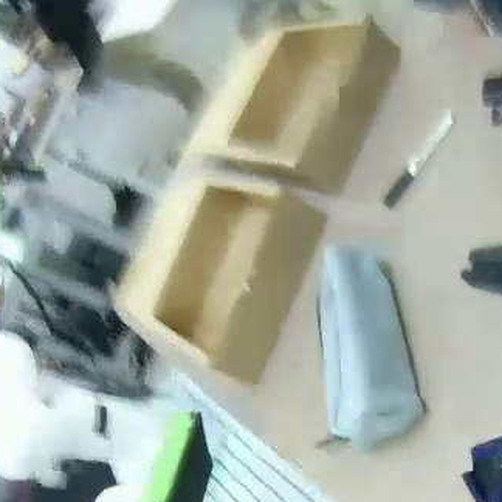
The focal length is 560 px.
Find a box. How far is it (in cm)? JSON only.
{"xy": [219, 267], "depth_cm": 85.7}
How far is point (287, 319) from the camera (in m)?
0.731
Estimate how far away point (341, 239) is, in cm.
71.4
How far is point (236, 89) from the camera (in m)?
0.895
